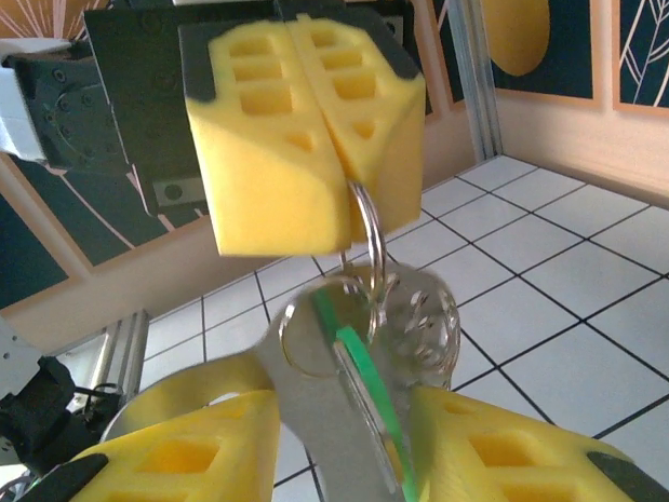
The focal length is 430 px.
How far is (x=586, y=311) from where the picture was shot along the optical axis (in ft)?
1.417

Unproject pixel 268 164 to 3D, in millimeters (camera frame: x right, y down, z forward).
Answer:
(-12, -16, 77)

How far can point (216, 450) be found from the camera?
2.71 inches

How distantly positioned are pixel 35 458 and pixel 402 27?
0.526m

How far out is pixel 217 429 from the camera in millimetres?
72

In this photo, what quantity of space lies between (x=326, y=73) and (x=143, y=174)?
80mm

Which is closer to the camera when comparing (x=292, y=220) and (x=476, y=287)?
(x=292, y=220)

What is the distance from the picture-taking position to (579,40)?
0.557 meters

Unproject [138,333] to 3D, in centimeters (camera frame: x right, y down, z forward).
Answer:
(-32.5, 13.7, 70.6)

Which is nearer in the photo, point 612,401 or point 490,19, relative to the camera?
point 612,401

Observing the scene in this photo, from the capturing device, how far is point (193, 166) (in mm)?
146

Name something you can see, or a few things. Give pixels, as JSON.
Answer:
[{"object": "keyring", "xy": [369, 230]}]

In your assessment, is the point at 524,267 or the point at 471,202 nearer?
the point at 524,267

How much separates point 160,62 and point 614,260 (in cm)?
51.2

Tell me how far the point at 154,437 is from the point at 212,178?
0.049 meters

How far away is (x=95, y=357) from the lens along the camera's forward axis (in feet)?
2.247

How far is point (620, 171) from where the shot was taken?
58.3 centimetres

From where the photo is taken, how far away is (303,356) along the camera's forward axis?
9.4 centimetres
